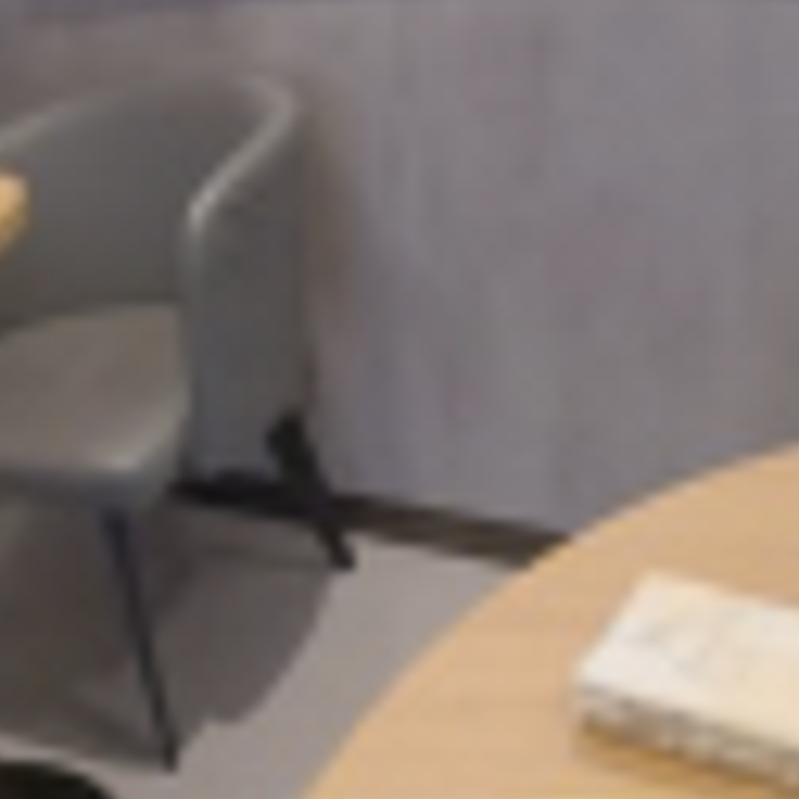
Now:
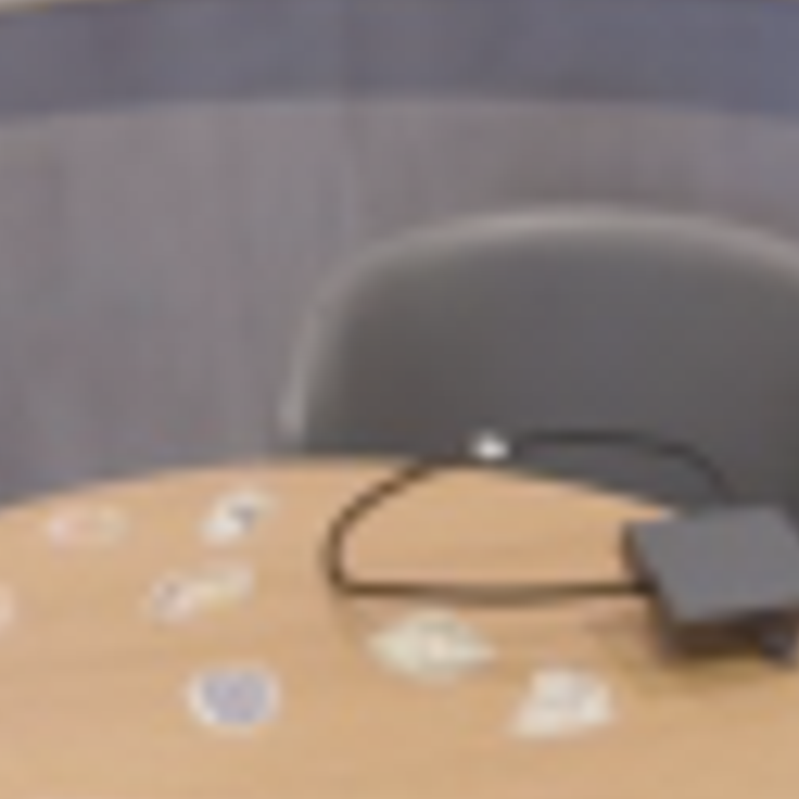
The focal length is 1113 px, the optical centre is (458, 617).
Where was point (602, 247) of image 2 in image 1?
out of view
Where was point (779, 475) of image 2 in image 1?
out of view
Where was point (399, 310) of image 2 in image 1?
out of view
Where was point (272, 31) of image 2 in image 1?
out of view
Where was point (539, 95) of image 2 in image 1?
out of view
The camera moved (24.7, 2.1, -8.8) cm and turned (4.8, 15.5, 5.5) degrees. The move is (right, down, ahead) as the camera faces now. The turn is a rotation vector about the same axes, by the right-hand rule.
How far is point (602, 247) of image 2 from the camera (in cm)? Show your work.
Same point in image 1: out of view, so can't triangulate
Depth by eye ~ 111.6 cm
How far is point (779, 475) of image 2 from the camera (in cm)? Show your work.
Same point in image 1: out of view, so can't triangulate
Depth by eye ~ 114.2 cm
